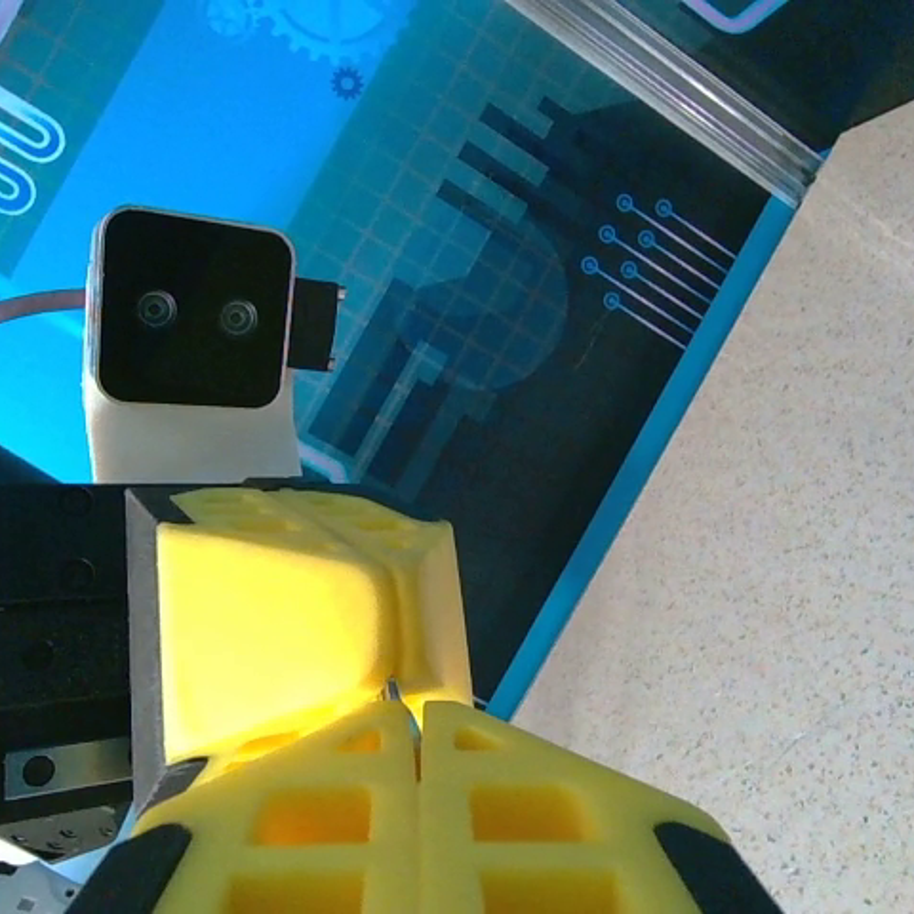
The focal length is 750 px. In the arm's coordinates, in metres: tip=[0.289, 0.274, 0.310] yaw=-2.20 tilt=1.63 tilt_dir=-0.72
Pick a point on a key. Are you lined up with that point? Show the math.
Key: pixel (395, 690)
Spot straight below the gripper: (419, 741)
Offset right in the image ~ 0.002 m
Offset up in the image ~ 0.004 m
Image right, in the arm's axes = (cos(yaw), sin(yaw)) = (cos(-2.20), sin(-2.20)) = (-0.589, -0.808)
Image up, in the arm's axes = (-sin(yaw), cos(yaw)) = (0.808, -0.589)
Move = offset right * image right + offset up * image up = 0.002 * (-0.589, -0.808) + 0.004 * (0.808, -0.589) = (0.002, -0.004) m
Target = tip + move = (0.289, 0.274) + (0.002, -0.004) = (0.291, 0.270) m
Length of the move = sqrt(0.002**2 + (-0.004)**2) = 0.004 m
Lined up (within 0.02 m)? 0.004 < 0.02, so yes
